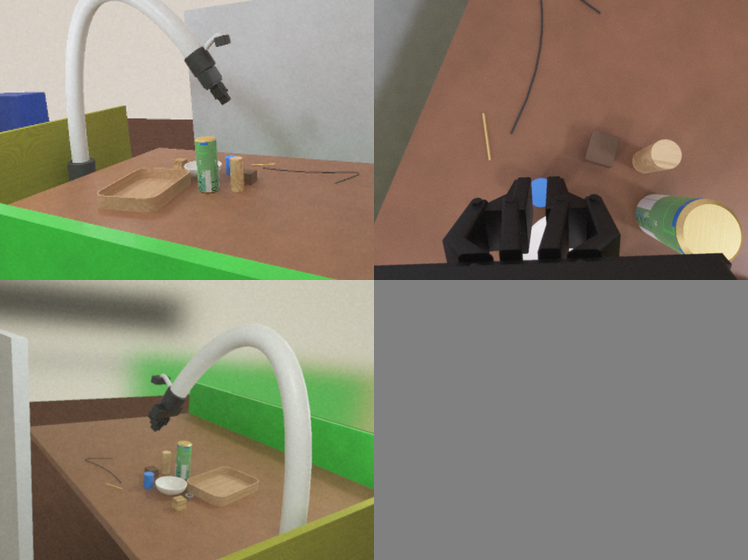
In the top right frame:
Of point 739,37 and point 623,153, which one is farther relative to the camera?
point 739,37

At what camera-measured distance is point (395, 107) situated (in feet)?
2.15

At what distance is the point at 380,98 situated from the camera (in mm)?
601

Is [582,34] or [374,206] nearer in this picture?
[582,34]

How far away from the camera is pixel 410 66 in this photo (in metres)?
0.67

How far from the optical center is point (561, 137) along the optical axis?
0.35 meters

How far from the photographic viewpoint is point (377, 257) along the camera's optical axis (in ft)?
1.09

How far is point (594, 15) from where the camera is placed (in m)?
0.39

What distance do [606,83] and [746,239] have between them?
274 mm

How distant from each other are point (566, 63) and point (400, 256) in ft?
1.15

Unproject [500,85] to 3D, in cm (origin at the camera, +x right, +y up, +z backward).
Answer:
(-8.9, 8.0, -37.0)

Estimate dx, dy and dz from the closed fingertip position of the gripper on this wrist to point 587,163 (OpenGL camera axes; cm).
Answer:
(4.8, 0.0, -20.4)

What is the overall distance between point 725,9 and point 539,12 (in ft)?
0.94

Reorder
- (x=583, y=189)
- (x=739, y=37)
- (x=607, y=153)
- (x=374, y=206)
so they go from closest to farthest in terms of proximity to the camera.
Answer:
(x=607, y=153) < (x=583, y=189) < (x=739, y=37) < (x=374, y=206)

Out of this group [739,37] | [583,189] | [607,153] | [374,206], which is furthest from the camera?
[374,206]

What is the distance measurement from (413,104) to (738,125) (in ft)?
2.52

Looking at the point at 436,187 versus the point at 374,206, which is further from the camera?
the point at 374,206

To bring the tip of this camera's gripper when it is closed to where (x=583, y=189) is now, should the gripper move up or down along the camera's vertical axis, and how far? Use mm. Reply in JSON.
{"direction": "down", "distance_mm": 35}

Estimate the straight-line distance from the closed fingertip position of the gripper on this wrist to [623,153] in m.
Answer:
0.23

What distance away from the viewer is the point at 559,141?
0.35m

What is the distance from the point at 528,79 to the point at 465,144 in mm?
131

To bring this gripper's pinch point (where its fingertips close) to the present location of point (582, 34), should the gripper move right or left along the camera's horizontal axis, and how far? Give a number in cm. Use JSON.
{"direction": "right", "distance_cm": 4.4}

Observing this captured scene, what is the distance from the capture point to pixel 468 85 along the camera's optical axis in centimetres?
37.2

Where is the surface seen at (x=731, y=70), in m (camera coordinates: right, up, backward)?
(0.248, 0.101, -0.365)

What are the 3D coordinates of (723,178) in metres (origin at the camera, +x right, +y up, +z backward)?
(0.218, -0.052, -0.337)

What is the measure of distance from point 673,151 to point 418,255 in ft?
1.12

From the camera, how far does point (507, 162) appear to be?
1.146 ft
